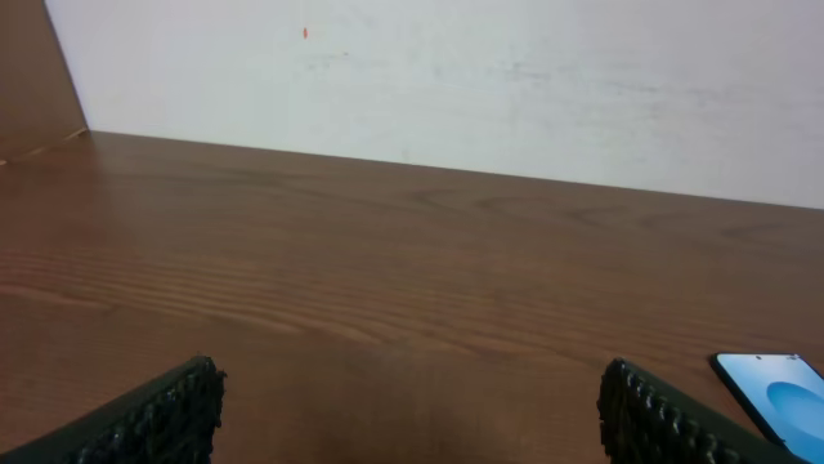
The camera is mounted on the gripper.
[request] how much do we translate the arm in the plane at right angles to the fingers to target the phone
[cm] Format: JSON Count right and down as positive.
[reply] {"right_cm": 26.9, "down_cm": 16.4}
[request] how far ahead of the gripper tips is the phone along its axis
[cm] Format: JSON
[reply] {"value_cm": 15.8}
